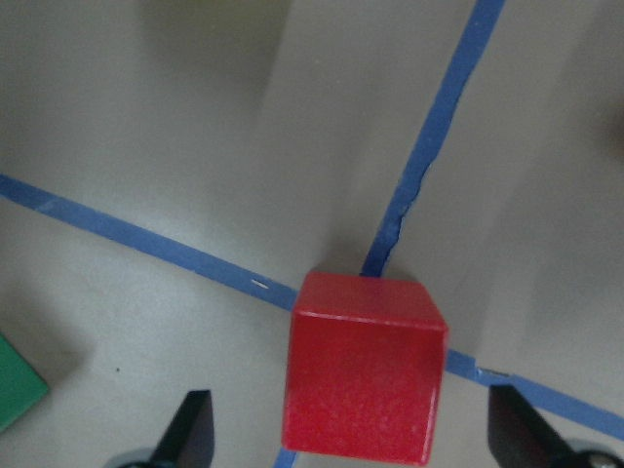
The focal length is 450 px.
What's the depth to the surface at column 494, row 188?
17.7 centimeters.

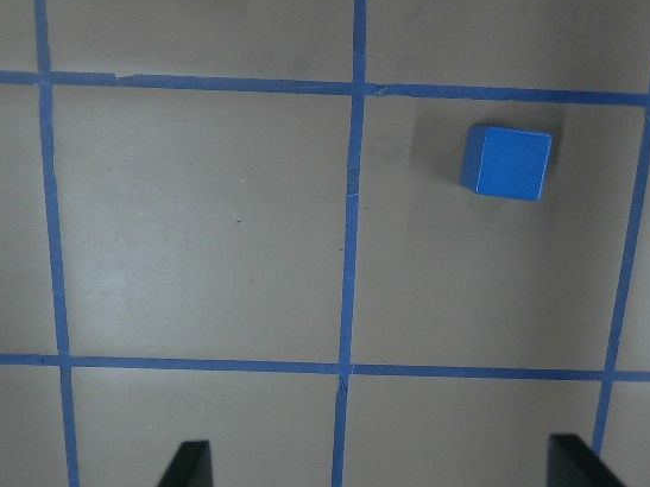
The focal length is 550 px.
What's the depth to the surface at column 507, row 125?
44.5 centimeters.

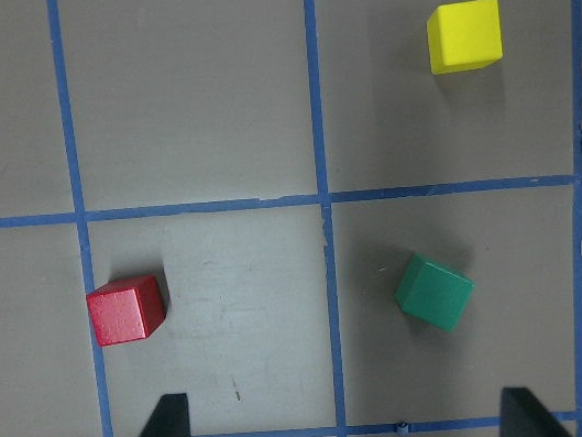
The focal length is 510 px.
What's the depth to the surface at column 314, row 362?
51.2 centimeters.

